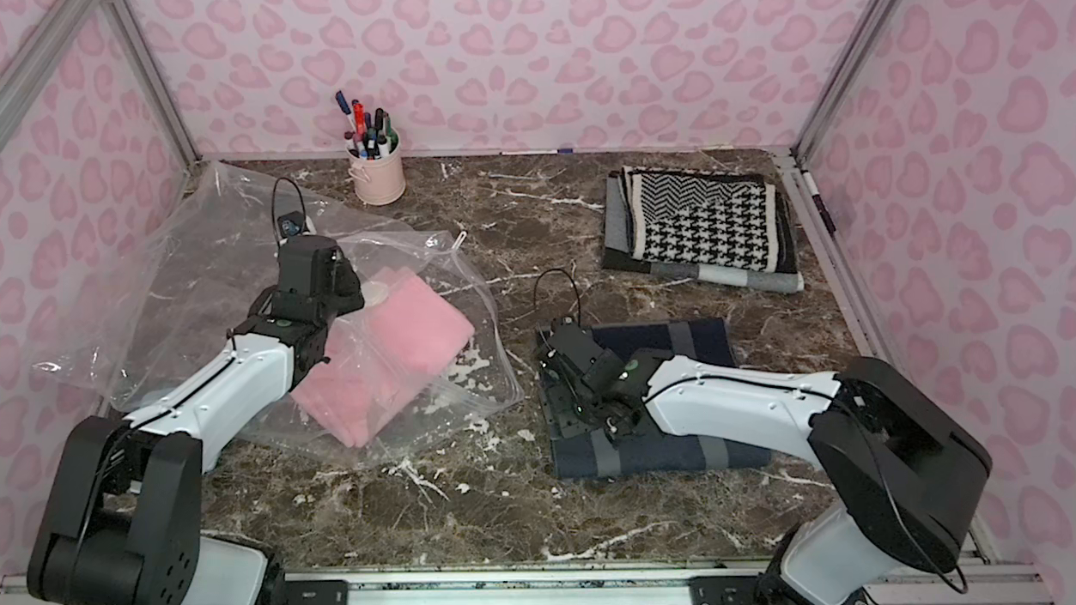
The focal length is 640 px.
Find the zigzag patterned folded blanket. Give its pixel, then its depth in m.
(645, 190), 1.089 m
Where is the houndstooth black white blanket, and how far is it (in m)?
(678, 215), 1.063 m
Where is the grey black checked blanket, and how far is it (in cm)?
(787, 277), 102.2 cm
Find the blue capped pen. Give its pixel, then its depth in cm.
(340, 99), 108.6 cm
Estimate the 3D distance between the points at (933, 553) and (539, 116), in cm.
89.4
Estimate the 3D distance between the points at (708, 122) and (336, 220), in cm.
72.0
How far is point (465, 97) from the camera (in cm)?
117.9
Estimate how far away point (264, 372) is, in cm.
59.1
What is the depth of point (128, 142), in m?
1.08
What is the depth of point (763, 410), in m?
0.52
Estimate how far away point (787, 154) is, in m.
1.25
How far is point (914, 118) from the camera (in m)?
0.99
